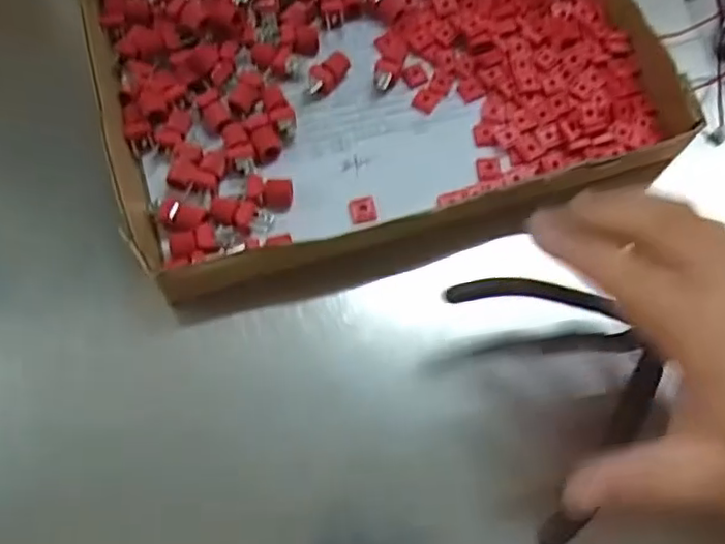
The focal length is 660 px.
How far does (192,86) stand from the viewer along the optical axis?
0.38 meters

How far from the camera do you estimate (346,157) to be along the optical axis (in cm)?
37.8

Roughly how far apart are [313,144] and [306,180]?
0.082 ft

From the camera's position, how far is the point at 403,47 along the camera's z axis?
1.322ft

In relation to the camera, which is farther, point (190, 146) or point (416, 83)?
point (416, 83)

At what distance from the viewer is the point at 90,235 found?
596mm

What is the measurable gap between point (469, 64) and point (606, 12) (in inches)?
3.78

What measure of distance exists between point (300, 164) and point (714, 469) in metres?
0.25

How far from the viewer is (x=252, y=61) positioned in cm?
39.6

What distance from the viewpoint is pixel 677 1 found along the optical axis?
448 mm

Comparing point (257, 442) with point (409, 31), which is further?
point (257, 442)

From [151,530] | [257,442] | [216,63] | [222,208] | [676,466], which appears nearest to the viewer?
[676,466]

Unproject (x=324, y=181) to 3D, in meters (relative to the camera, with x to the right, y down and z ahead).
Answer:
(-0.021, -0.051, 0.371)

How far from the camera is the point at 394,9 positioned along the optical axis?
41.8cm

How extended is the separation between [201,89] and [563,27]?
8.83 inches

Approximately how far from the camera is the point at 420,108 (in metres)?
0.39

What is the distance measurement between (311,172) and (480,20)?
0.15 meters

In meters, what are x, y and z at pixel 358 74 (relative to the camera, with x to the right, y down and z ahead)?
(-0.002, -0.119, 0.398)

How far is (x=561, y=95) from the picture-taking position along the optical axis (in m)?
0.39

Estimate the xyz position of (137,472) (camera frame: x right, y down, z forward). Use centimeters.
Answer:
(-16.7, 14.8, 49.4)

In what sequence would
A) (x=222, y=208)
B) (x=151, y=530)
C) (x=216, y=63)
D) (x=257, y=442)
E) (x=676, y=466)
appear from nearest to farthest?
1. (x=676, y=466)
2. (x=222, y=208)
3. (x=216, y=63)
4. (x=151, y=530)
5. (x=257, y=442)

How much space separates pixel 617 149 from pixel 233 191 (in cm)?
21.9
